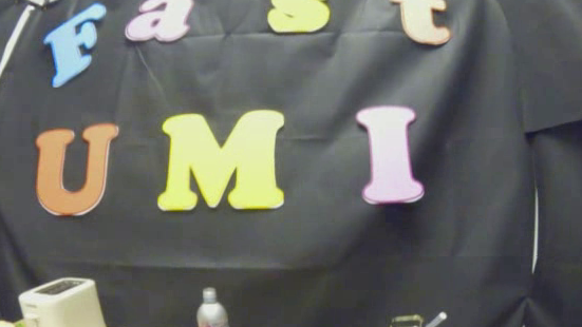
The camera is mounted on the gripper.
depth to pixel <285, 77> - 98.8 centimetres.
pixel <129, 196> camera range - 90.9 centimetres.
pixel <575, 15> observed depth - 59.2 centimetres.
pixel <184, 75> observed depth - 100.1 centimetres.
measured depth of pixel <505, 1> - 92.7 centimetres.
